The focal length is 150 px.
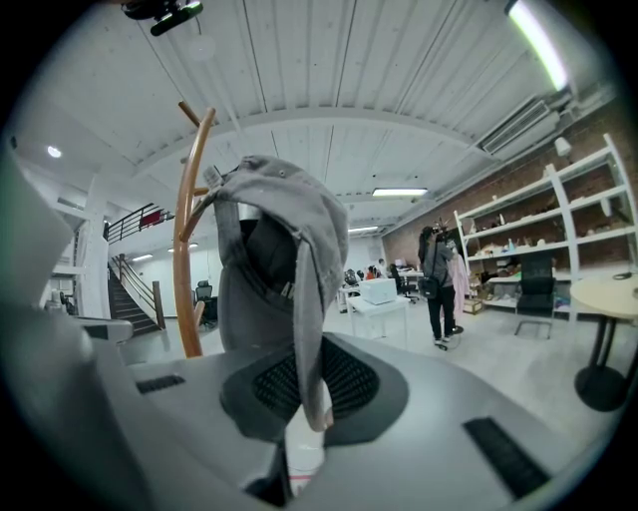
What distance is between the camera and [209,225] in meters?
2.93

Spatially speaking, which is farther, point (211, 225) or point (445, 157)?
point (211, 225)

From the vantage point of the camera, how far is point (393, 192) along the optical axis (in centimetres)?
243.5

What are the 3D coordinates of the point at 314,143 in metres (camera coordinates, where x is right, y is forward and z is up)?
(-0.070, 1.664, 1.448)

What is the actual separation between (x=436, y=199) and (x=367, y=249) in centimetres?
236.3

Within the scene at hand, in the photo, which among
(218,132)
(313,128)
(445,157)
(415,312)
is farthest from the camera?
(415,312)

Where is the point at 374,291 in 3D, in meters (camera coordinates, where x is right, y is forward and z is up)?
(0.600, 1.588, -0.392)

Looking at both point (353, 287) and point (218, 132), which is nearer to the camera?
point (218, 132)

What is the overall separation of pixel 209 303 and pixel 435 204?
632.3 centimetres

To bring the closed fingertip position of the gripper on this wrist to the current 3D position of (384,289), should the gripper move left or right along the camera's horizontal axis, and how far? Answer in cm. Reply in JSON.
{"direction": "right", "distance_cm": 72.0}

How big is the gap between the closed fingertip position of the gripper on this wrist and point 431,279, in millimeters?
2016

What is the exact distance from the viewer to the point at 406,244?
4.20 m

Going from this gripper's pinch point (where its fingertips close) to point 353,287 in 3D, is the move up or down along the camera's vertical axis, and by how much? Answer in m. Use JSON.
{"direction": "down", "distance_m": 0.651}

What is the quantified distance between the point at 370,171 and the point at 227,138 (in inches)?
87.61

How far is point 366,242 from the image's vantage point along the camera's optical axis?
4242 millimetres

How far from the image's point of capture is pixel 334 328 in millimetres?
2926

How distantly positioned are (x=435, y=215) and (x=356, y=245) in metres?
2.34

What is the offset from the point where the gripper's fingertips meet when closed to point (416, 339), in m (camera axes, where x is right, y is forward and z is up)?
(1.459, 1.772, -1.206)

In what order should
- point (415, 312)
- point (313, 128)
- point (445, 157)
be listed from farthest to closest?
point (415, 312), point (445, 157), point (313, 128)

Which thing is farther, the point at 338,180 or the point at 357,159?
the point at 338,180

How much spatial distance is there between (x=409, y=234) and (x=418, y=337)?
315.6 cm

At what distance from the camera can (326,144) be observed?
5.585 ft

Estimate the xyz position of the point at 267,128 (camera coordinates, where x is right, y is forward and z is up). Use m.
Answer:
(-0.509, 1.163, 1.247)

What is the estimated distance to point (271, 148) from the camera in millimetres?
1617

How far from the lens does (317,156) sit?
1.92 metres

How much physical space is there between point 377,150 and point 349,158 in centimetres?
43.3

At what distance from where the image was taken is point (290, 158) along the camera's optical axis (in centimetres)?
186.6
